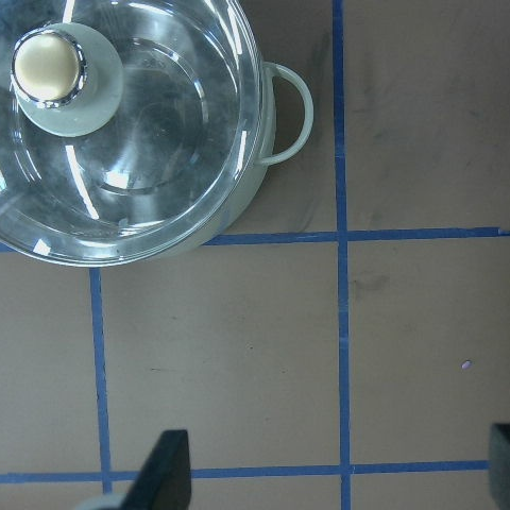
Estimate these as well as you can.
In the left-right direction, how far is the lid at pixel column 97, row 158 from the fingers? [millimetres] Digits only. Count right as positive.
=> -172
fingertips to the lid at pixel column 97, row 158, forward component along the gripper's pointing direction only? [millimetres] Digits only.
=> 239
In the gripper's own coordinates, how far up or down is the lid at pixel column 97, row 158 from its approach axis? [millimetres] Digits only. Positive means down.
=> -113
